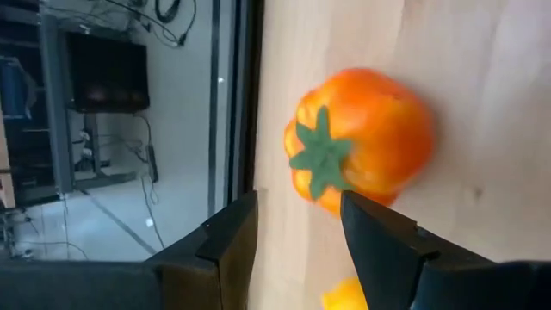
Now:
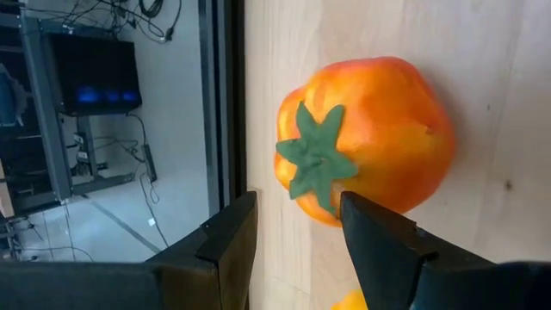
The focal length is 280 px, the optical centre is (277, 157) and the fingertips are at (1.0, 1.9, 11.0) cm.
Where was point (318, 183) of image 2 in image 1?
[322, 183]
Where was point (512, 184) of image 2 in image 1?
[482, 192]
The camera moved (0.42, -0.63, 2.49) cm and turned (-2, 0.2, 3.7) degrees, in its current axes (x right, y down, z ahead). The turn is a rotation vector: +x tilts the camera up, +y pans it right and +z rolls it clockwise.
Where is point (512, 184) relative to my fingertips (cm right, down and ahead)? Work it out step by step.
Match in image 1: (482, 192)
Lens distortion: small
Corrected for the turn = (482, 192) rotated by (2, -0.2, -3.7) degrees = (481, 169)
Disparity in x = 481 - 512 = -31 px
Pixels from centre = 481 - 277 = 204 px
Depth = (focal length · move right - pixels from centre · move ahead) / disparity = (280 · 0.42 - 204 · 2.49) / (-31) = (117.6 - 507.96) / (-31) = -390.36 / (-31) = 12.6 cm
Right of the camera = (x - centre x) · depth / focal length = (512 - 277) · 12.6 / 280 = 10.6 cm
Down from the camera = (y - centre y) · depth / focal length = (184 - 157) · 12.6 / 280 = 1.2 cm
Offset = (right, down, depth) - fingertips = (10.6, 1.2, 12.6) - (1.0, 1.9, 11.0) = (9.6, -0.7, 1.6) cm
Would closing now pinch that exact spot? no
